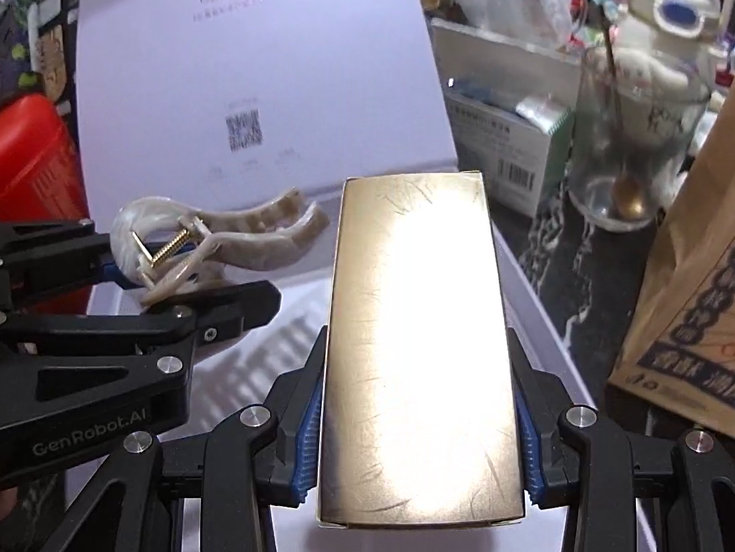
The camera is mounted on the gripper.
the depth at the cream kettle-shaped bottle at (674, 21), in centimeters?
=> 23.0 centimeters
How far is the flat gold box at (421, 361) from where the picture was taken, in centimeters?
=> 9.1 centimeters
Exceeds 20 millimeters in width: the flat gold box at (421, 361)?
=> yes
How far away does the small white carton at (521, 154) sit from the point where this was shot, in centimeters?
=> 25.3 centimeters
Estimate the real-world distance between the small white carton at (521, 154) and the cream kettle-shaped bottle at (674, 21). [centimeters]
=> 16.3 centimeters
